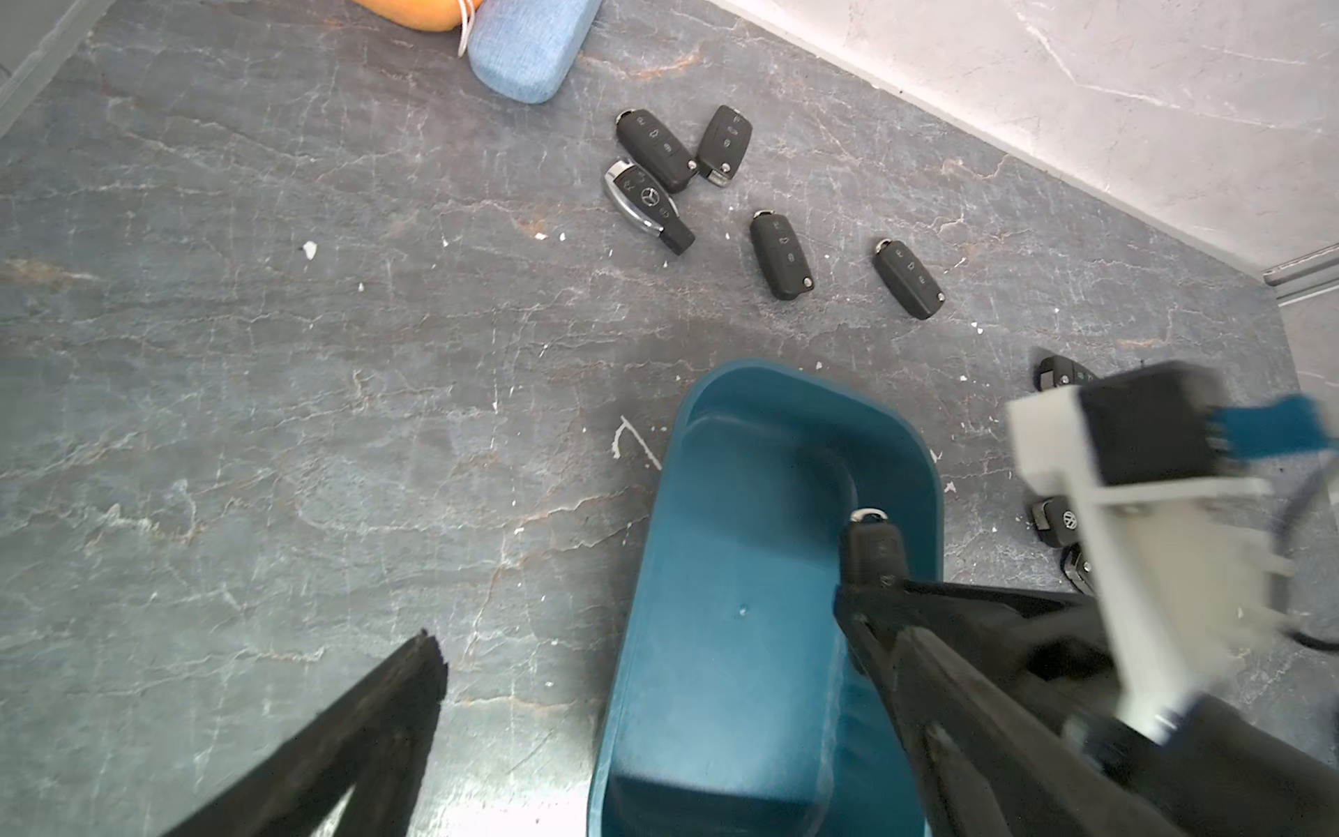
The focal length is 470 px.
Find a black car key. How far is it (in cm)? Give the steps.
Pixel: (648, 141)
Edge pixels: (619, 114), (689, 181)
Apparent size = √((689 − 619)² + (181 − 114)²) = 97 px
True size ≈ 6.9 cm
Distance = focal length × true size / apparent size = 470 × 6.9 / 97 = 33.4 cm
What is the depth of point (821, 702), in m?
0.285
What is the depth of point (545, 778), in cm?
23.6
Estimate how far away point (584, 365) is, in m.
0.299
